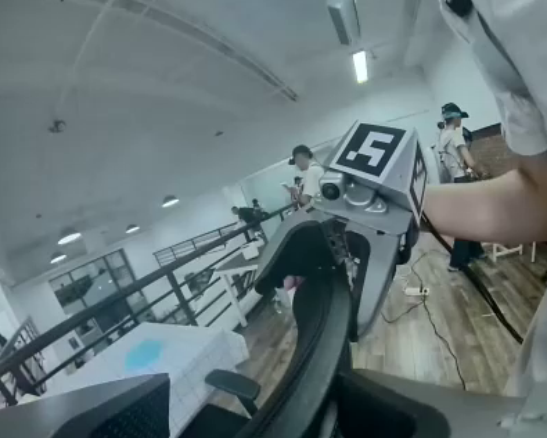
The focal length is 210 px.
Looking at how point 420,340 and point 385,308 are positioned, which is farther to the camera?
point 385,308

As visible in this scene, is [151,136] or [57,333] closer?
[57,333]

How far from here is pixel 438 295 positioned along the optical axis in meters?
1.571

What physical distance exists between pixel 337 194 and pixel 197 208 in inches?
278.75

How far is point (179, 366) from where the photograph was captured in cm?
59.4

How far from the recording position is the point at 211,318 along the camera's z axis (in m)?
1.953

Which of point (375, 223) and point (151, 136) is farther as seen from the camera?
point (151, 136)

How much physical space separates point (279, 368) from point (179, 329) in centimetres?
88.1

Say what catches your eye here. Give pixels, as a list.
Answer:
- backrest (310,352)

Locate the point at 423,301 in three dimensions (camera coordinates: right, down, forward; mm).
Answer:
(1336, 654, 1573)

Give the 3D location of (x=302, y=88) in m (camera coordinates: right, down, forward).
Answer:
(0.689, -2.950, 4.554)

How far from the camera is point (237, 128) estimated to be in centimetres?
538.8

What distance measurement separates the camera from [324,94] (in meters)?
4.753

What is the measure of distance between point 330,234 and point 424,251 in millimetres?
3048

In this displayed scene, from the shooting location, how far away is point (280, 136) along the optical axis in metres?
5.537

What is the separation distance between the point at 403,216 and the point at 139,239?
7.512m

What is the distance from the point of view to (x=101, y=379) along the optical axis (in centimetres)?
58.9

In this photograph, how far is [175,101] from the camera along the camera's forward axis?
128.19 inches
